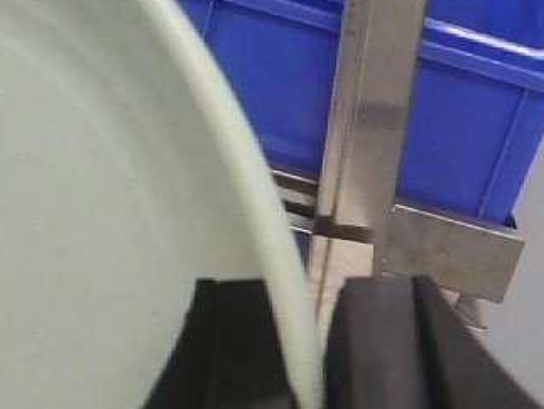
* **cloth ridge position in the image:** no cloth ridge in this image
* **sensor-to-blue bin at x=450, y=36 distance (cm):** 69.5
* **pixel x=534, y=127 camera distance (cm):** 69.9
* **depth of pixel x=12, y=107 (cm):** 14.5
